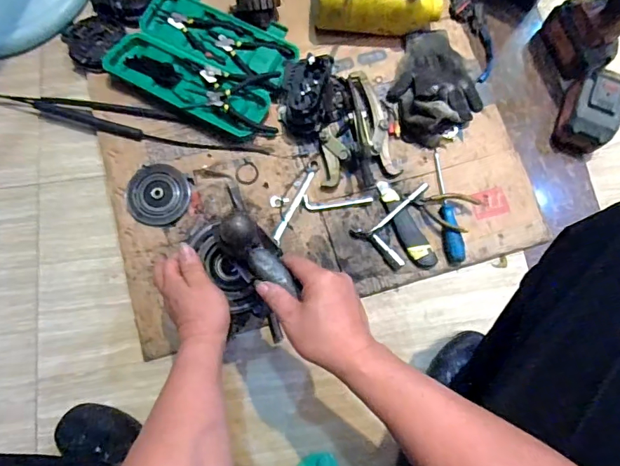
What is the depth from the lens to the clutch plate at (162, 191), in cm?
74.8
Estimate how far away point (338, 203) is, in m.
0.747
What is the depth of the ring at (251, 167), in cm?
75.9
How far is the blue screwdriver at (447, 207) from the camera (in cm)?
73.0
